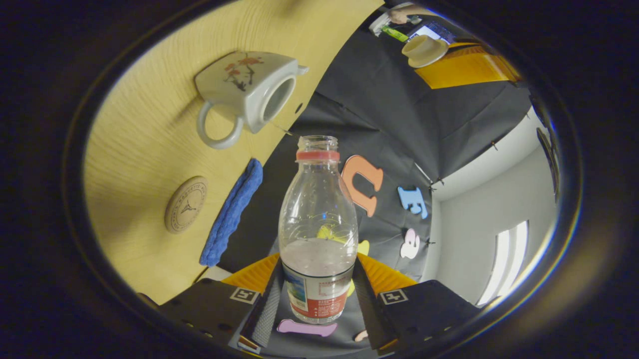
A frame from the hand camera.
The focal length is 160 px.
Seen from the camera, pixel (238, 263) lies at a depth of five hundred thirty-eight millimetres.
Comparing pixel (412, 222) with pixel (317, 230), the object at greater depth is pixel (412, 222).
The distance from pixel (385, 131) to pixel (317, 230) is nine hundred thirty millimetres.
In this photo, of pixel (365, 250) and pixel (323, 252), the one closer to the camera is pixel (323, 252).
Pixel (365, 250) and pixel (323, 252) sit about six hundred seventy-one millimetres from each other.
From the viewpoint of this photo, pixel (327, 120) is seven hundred fifty-one millimetres away.
